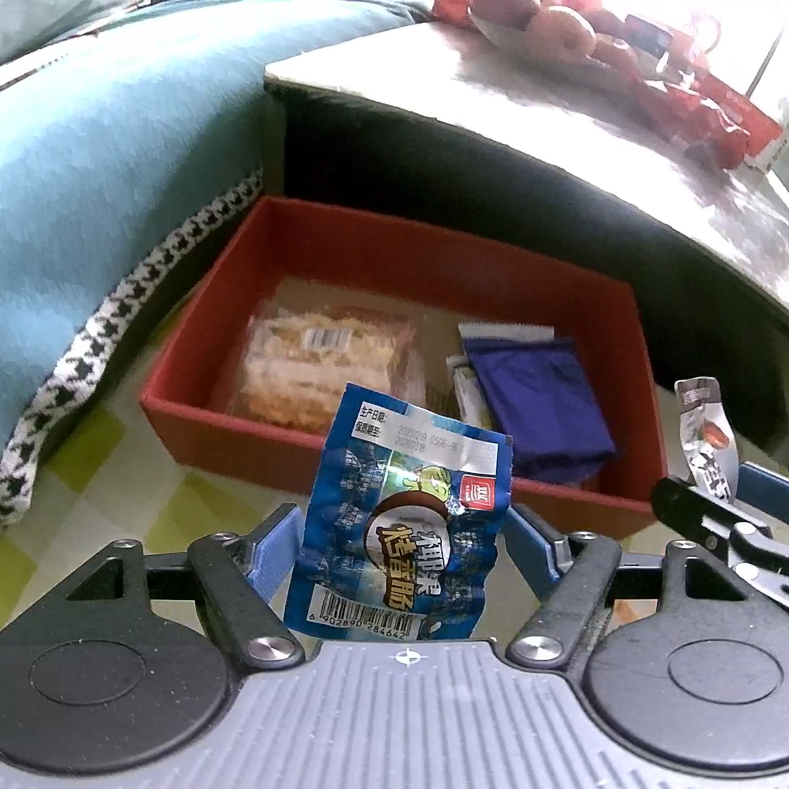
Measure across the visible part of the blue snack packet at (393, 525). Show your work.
Real span ≈ 6.0 cm
Edges: (309, 504), (496, 551)
Span in pixels = √((496 − 309)² + (551 − 504)²) = 193 px
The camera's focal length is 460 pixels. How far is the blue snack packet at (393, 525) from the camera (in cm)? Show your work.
Depth = focal length × real span ÷ span in pixels = 460 × 6.0 ÷ 193 = 14.3 cm
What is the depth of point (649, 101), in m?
0.35
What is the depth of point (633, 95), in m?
0.36
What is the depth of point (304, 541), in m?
0.13
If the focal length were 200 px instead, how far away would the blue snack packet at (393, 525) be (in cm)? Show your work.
Depth = focal length × real span ÷ span in pixels = 200 × 6.0 ÷ 193 = 6.2 cm
